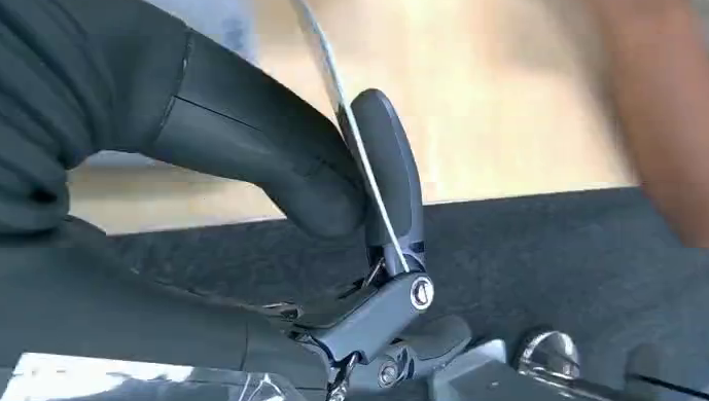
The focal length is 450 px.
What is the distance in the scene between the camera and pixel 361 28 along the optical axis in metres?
0.28

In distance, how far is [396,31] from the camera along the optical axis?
28.8cm

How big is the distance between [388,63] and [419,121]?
0.04 metres

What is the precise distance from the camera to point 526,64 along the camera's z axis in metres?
0.36

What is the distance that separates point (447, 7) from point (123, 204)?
0.24 metres

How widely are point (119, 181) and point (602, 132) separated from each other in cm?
40.5

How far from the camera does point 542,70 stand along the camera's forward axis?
1.208ft

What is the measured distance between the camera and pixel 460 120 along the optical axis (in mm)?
315

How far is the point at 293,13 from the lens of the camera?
25.1 cm

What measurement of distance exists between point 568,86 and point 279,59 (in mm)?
273

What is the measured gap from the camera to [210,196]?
0.765 feet

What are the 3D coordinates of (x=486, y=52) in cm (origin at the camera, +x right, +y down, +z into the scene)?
(9.9, -11.1, 33.2)

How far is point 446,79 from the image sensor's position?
30.9cm

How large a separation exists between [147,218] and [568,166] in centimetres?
33.4

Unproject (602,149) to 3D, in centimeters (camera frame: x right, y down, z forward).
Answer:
(23.7, -4.9, 41.4)

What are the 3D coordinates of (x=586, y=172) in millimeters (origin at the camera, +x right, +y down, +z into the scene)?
(213, -26, 397)

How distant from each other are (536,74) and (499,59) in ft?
0.15

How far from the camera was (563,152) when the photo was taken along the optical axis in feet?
1.24
